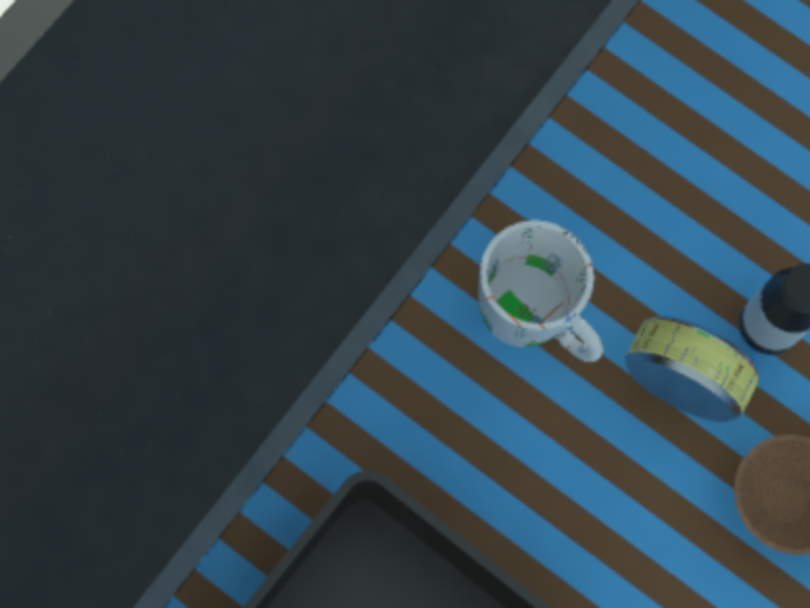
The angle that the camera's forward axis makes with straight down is 16 degrees.
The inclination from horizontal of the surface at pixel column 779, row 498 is 0 degrees.
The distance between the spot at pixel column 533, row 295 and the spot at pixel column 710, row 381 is 6 inches.
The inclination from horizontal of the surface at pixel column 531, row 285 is 0 degrees.
